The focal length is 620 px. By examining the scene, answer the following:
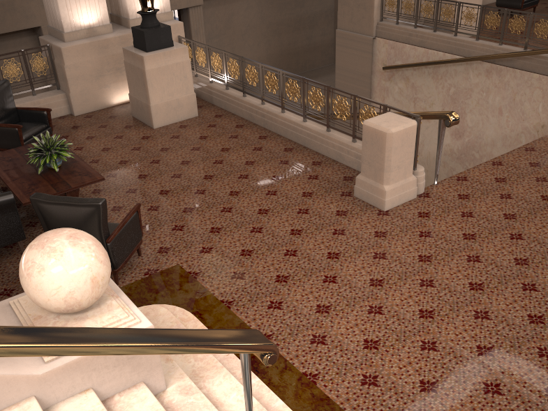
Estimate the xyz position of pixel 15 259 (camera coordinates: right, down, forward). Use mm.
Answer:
(-2426, 505, 5653)

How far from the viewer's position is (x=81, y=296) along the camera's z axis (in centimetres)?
326

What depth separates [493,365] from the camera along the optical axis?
4158 mm

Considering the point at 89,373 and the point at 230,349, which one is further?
the point at 89,373

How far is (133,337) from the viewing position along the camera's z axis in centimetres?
264

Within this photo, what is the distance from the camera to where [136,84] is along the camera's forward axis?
28.0ft

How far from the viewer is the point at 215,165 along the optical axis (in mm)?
7331

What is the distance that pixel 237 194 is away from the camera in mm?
6629

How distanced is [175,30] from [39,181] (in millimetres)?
4375

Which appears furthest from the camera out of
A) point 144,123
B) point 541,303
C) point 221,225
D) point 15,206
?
point 144,123

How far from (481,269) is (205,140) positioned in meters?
4.09

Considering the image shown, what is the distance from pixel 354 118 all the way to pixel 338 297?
8.65 ft

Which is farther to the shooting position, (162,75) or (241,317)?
(162,75)

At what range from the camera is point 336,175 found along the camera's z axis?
6911 millimetres

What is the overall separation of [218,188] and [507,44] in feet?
22.4

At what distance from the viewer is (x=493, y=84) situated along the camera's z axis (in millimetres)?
10299

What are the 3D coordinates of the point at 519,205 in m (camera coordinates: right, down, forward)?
(2.37, 0.01, 6.12)

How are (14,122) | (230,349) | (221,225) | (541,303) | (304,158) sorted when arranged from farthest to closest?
1. (14,122)
2. (304,158)
3. (221,225)
4. (541,303)
5. (230,349)

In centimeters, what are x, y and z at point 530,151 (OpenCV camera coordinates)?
(289, -60, 722)

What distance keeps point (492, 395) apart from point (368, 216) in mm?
2463

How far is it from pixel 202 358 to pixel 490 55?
25.4ft

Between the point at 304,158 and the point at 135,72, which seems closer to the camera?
the point at 304,158

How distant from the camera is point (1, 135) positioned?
7.57 metres
